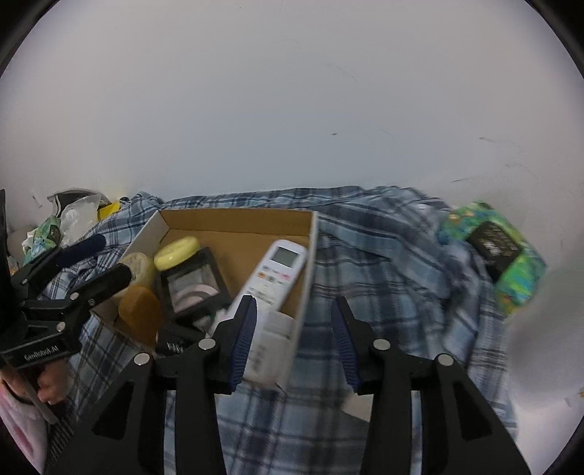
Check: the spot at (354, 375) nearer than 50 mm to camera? No
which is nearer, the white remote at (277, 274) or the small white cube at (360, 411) The small white cube
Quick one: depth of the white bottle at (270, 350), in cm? 14.6 cm
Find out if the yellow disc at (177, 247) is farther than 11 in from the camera No
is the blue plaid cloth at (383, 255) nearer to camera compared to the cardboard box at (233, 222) Yes
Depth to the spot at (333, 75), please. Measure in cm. 21.8 cm
